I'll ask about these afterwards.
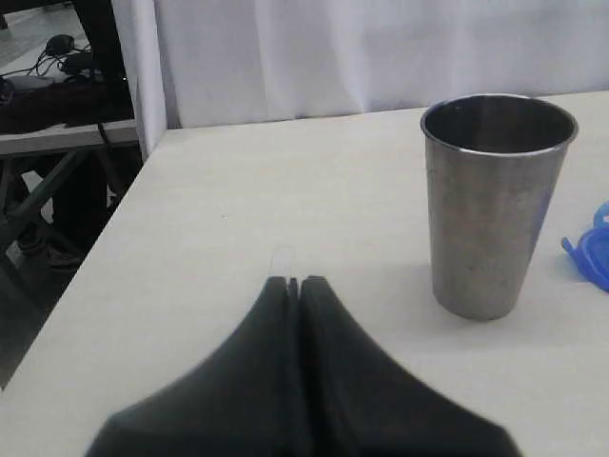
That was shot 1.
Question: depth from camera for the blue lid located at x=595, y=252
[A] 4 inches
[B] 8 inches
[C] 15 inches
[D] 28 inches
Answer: [C] 15 inches

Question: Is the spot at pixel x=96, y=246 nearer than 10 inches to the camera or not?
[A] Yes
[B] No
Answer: [B] No

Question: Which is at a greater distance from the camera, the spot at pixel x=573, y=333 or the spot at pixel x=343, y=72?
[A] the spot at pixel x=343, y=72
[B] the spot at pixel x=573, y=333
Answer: [A] the spot at pixel x=343, y=72

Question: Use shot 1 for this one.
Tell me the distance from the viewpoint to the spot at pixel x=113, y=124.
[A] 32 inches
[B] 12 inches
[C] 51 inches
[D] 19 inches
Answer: [A] 32 inches

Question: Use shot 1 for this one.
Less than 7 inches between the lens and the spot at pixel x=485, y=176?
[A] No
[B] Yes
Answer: [A] No

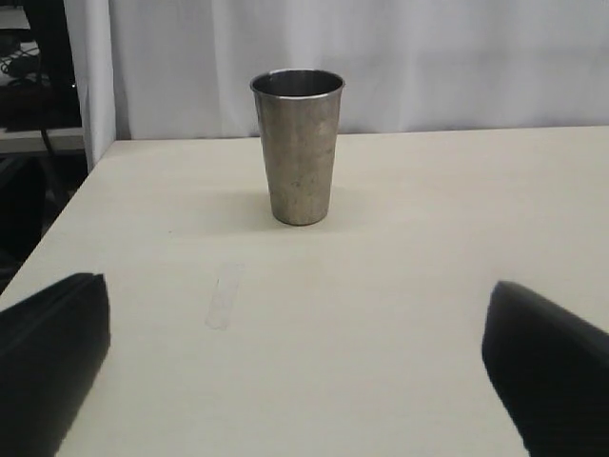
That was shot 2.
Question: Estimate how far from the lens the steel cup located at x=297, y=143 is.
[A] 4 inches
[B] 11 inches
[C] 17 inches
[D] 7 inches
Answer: [C] 17 inches

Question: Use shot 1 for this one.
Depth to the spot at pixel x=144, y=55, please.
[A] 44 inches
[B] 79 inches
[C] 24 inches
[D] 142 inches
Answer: [C] 24 inches

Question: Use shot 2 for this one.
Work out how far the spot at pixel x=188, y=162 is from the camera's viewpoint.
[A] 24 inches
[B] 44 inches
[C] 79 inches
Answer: [A] 24 inches

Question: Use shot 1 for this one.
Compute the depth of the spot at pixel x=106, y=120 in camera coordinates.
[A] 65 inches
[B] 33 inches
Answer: [B] 33 inches

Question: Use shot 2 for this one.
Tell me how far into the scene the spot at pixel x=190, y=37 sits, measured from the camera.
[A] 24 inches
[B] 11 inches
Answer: [A] 24 inches

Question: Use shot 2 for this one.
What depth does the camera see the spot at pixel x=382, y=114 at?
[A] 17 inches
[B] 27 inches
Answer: [B] 27 inches

